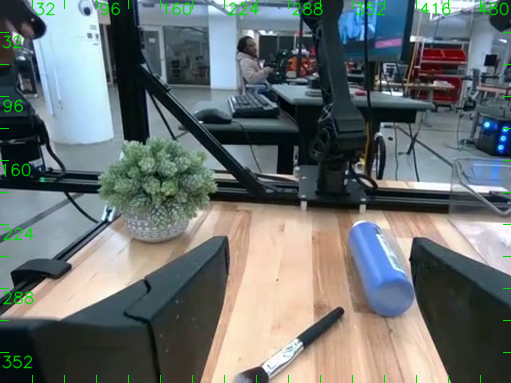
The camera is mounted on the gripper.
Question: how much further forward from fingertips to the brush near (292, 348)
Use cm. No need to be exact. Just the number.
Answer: 15

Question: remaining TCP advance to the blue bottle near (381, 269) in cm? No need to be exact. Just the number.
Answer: 22

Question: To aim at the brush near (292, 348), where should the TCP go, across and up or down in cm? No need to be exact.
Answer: left 1, down 19

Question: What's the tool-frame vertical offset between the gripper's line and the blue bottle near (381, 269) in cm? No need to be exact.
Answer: down 15

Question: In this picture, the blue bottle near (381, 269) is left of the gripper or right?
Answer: right

